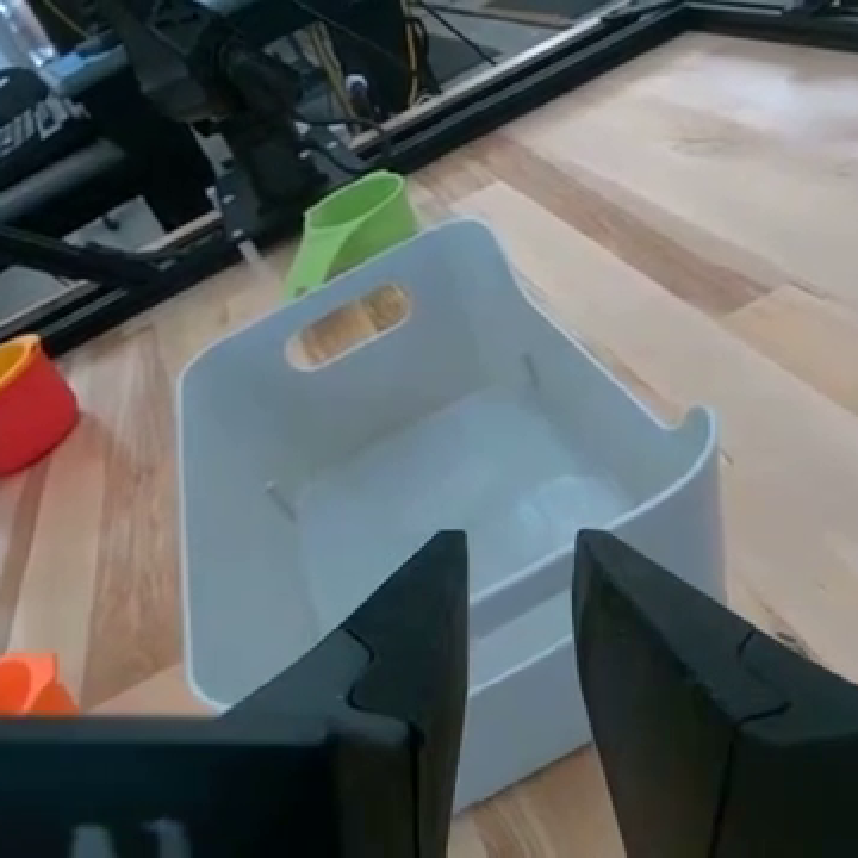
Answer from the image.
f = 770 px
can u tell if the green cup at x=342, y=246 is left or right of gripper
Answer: left
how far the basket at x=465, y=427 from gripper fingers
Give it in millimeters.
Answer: 240
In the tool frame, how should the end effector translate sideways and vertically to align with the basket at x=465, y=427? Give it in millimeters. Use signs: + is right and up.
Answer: [-7, -63]
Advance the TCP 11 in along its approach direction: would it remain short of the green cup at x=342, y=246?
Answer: yes
